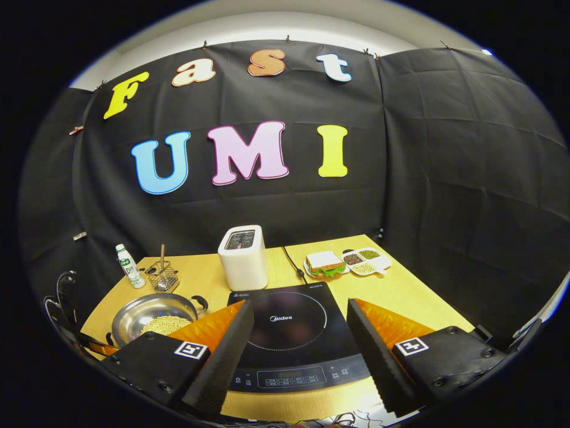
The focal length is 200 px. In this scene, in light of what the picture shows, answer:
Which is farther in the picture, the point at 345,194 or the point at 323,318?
the point at 345,194

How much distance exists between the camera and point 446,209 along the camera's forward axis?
65.8 cm

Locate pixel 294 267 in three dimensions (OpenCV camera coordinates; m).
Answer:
(0.032, 0.223, 0.677)

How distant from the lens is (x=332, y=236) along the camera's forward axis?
3.408ft

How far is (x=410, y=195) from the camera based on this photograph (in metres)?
0.861

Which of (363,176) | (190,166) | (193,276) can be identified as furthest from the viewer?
(363,176)

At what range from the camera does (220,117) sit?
773 mm

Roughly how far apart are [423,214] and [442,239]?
18.0 cm

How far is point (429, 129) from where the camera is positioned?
0.656 meters

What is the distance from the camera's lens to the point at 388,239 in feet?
3.391

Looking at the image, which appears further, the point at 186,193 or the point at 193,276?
the point at 186,193

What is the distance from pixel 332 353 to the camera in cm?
24.6

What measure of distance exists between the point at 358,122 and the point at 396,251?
2.896ft

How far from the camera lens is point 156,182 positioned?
0.780 metres

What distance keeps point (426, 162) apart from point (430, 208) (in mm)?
268

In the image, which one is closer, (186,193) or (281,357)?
(281,357)

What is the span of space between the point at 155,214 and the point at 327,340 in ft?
3.152

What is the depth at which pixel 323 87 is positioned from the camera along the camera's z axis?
82.7 cm

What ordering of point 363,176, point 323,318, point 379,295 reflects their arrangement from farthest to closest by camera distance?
point 363,176
point 379,295
point 323,318

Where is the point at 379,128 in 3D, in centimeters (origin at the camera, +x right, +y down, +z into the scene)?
(55.5, -58.7, 93.9)

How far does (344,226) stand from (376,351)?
101.2 centimetres

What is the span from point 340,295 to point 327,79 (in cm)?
118.9

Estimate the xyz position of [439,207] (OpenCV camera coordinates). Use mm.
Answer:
(739, -41, 697)
